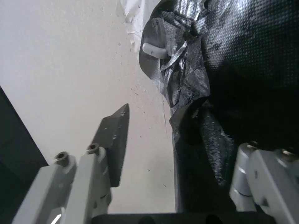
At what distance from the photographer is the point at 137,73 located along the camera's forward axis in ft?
0.614

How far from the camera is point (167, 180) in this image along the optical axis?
0.269m

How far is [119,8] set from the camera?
0.508 feet

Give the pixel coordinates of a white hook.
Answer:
(154, 51)

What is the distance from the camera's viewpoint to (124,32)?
16.5cm
